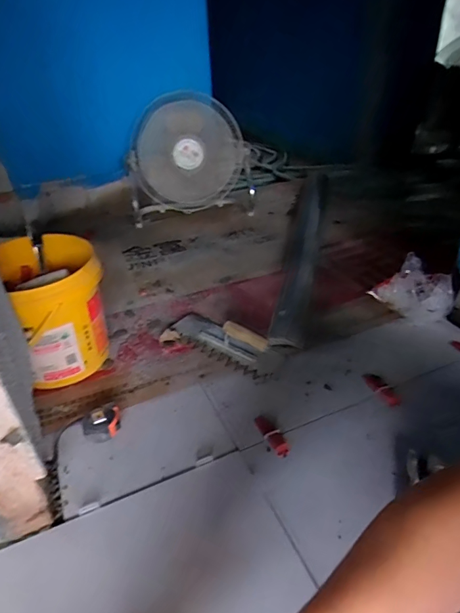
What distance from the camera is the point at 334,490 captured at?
66.5cm

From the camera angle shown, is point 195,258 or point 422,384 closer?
point 422,384

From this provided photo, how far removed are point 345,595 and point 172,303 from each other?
2.707 feet

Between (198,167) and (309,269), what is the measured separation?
1.638ft

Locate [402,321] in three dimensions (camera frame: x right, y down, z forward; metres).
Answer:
(0.421, 0.036, 1.024)

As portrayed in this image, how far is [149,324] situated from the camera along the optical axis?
3.384ft

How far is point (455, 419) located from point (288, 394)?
0.982ft

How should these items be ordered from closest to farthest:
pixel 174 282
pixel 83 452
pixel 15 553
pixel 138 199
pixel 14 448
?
1. pixel 14 448
2. pixel 15 553
3. pixel 83 452
4. pixel 174 282
5. pixel 138 199

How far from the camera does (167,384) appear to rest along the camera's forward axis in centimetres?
86.1

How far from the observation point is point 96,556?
0.579m

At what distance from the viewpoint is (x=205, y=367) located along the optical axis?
0.899m

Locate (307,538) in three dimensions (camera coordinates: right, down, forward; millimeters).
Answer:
(112, 334, 604)

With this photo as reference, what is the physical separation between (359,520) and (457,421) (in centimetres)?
26.9

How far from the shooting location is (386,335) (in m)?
0.931

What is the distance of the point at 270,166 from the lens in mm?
2041

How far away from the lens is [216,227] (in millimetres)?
1461

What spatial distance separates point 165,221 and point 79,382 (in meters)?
0.764

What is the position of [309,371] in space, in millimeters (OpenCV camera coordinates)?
(168, 136, 885)

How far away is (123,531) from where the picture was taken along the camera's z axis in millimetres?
598

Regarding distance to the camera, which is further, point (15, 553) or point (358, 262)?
point (358, 262)

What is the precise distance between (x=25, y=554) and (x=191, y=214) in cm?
116.3

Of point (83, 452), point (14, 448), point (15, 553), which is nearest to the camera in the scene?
point (14, 448)

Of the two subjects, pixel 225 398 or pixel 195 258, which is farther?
pixel 195 258
